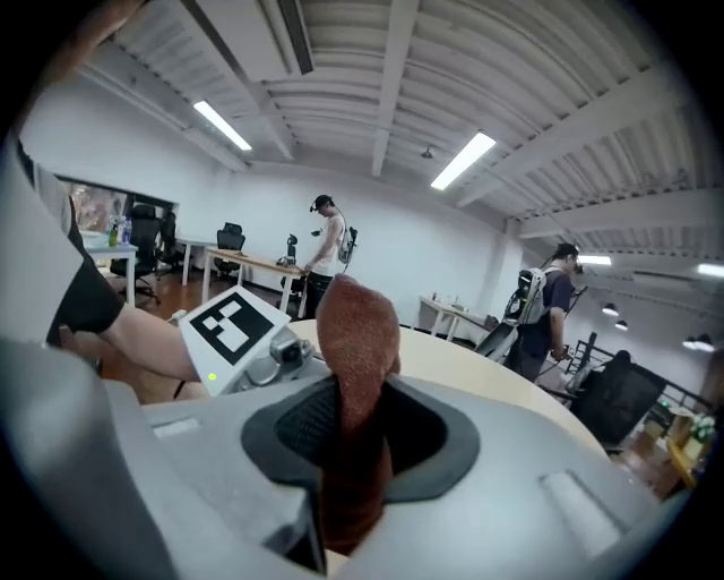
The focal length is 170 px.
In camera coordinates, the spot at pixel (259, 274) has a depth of 3.23m.
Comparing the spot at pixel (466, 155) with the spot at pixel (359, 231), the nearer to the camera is the spot at pixel (466, 155).
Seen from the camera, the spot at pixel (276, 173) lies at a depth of 3.00m.
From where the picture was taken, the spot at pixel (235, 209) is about 3.07m away.
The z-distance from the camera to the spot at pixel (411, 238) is 3.20m.
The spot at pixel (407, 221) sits 3.16m from the camera.
